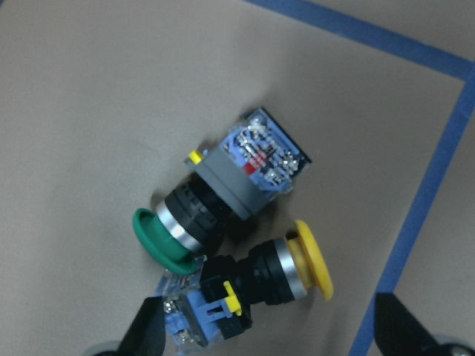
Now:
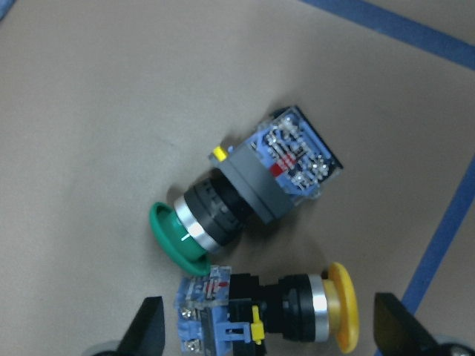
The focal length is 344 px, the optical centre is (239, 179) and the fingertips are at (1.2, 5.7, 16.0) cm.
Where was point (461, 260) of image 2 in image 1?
[430, 248]
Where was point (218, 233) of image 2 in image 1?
[199, 232]
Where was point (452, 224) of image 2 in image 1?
[419, 214]
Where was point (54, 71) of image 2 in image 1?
[32, 81]
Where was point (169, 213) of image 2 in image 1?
[152, 218]
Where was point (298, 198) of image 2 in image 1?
[272, 194]
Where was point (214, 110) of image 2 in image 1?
[189, 114]
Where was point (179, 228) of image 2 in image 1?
[162, 231]
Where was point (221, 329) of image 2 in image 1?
[203, 312]
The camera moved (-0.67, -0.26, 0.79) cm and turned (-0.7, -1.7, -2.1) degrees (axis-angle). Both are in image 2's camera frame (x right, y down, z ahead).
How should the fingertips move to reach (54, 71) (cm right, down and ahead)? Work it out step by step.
Same point in image 1: (32, 81)
Lens distortion: small
Corrected for the turn = (32, 81) rotated by (0.7, 1.7, 2.1) degrees = (49, 71)
Parallax in x = 49 − 54 = -5 px, too small to triangulate
Depth ≈ 16.3 cm
Right of the camera = (x − centre x) × depth / focal length = (54 − 239) × 16.3 / 344 = -8.8 cm
Down from the camera = (y − centre y) × depth / focal length = (71 − 179) × 16.3 / 344 = -5.1 cm
Offset = (right, down, depth) − fingertips = (-8.8, -5.1, 16.3) − (1.2, 5.7, 16.0) = (-10.0, -10.8, 0.3) cm
Between the fingers? no
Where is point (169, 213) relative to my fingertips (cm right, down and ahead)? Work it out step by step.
Same point in image 1: (152, 218)
Lens distortion: small
Corrected for the turn = (152, 218) rotated by (0.7, 1.7, 2.1) degrees = (162, 210)
Parallax in x = 162 − 169 = -7 px, too small to triangulate
Depth ≈ 15.5 cm
Right of the camera = (x − centre x) × depth / focal length = (169 − 239) × 15.5 / 344 = -3.2 cm
Down from the camera = (y − centre y) × depth / focal length = (213 − 179) × 15.5 / 344 = 1.5 cm
Offset = (right, down, depth) − fingertips = (-3.2, 1.5, 15.5) − (1.2, 5.7, 16.0) = (-4.4, -4.2, -0.5) cm
Between the fingers? no
